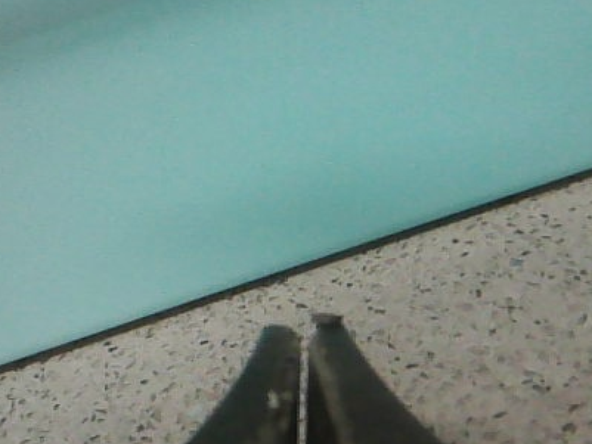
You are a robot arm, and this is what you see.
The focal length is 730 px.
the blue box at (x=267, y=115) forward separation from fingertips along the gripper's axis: 3 in.
